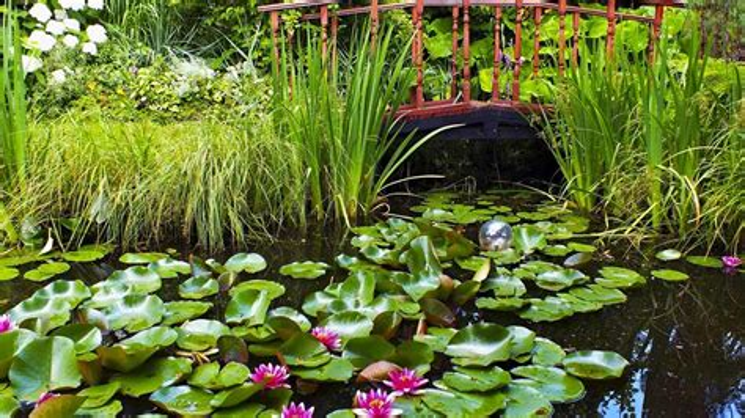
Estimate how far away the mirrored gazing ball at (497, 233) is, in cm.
290.2
